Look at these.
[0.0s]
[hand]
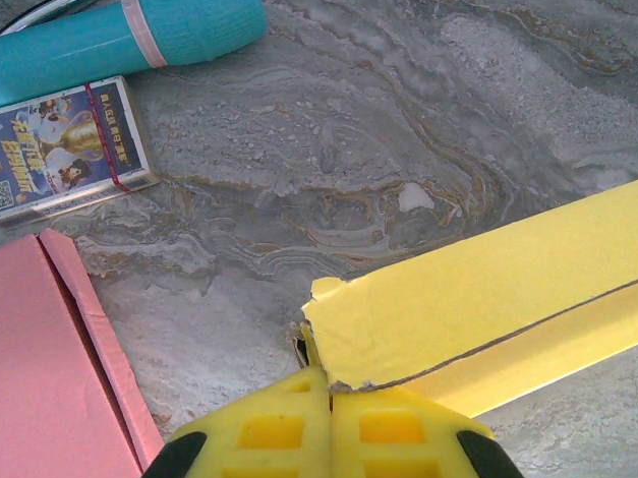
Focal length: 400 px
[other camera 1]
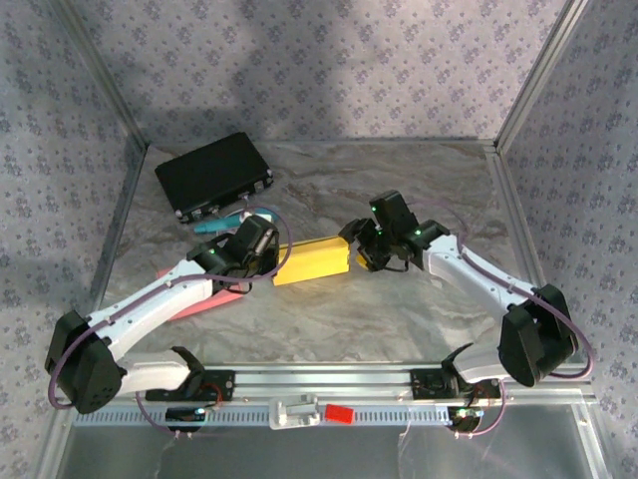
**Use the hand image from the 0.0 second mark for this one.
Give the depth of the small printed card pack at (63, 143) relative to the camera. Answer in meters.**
0.211

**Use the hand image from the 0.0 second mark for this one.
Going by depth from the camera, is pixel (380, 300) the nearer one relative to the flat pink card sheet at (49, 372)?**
Yes.

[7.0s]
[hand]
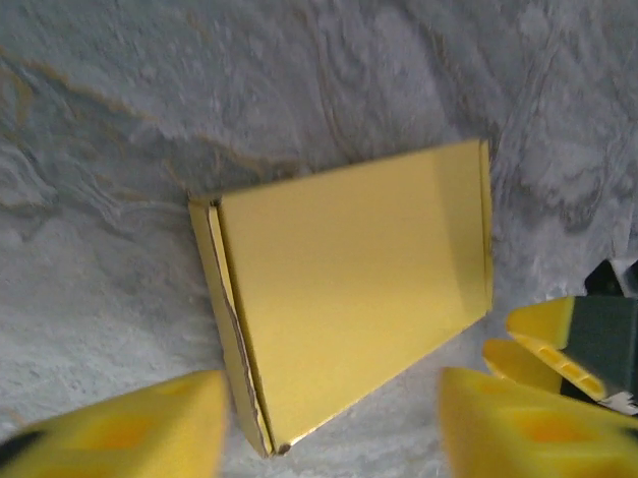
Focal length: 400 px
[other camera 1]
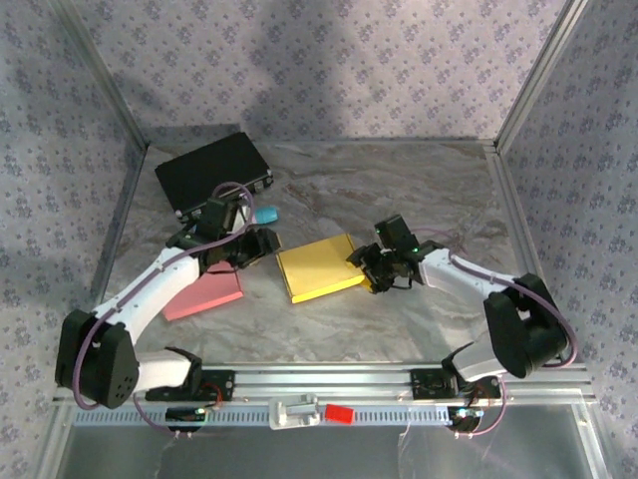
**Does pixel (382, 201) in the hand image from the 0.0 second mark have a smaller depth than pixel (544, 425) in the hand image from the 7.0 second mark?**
No.

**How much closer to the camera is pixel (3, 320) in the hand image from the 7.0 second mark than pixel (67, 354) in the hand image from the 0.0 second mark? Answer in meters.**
0.027

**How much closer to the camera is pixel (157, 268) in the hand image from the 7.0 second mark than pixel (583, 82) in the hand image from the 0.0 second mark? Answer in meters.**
0.076

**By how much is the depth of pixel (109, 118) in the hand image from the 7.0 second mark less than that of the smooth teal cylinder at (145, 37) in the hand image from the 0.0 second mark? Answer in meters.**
0.038

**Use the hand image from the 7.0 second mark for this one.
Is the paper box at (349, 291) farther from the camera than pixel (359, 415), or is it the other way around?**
pixel (359, 415)

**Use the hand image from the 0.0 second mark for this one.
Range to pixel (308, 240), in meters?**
0.232

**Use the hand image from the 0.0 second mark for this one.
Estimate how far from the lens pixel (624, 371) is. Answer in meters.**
0.233

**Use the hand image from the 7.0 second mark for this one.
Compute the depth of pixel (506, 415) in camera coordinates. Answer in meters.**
0.066

